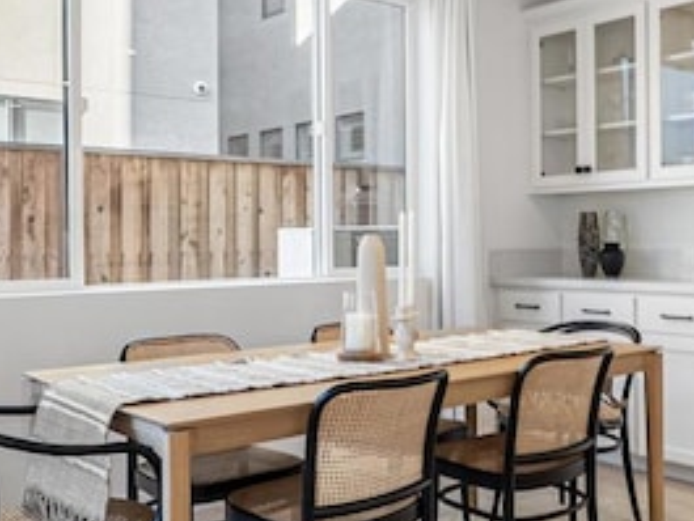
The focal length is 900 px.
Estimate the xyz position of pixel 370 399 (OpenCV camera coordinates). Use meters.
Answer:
(0.06, 0.33, 2.19)

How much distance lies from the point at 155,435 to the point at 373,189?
267 centimetres

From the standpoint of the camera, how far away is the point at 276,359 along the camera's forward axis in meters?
2.83

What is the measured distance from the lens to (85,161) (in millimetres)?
3563

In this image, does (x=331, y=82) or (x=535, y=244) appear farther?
(x=535, y=244)

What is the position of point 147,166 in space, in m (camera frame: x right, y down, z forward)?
(-0.82, -0.39, 3.77)

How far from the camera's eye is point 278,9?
4177mm

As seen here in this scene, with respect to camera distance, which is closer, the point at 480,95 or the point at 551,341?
the point at 551,341

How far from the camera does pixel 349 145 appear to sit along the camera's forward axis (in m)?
4.42

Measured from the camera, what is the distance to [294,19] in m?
4.23

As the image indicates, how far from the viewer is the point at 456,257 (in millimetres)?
4593

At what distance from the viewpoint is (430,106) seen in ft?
15.1

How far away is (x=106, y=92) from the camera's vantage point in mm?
3628

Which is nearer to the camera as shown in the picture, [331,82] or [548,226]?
[331,82]

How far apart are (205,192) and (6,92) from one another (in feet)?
3.05

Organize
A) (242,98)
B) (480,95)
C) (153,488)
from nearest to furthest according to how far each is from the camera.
(153,488), (242,98), (480,95)

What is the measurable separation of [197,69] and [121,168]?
578mm

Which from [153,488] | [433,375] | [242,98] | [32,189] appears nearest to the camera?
[433,375]

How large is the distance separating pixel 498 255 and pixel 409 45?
1235 millimetres

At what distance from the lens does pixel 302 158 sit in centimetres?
428

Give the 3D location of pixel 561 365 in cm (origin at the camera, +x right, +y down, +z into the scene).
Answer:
(63, 31, 266)

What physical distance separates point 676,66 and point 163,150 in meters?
2.48

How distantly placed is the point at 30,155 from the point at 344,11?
174 centimetres
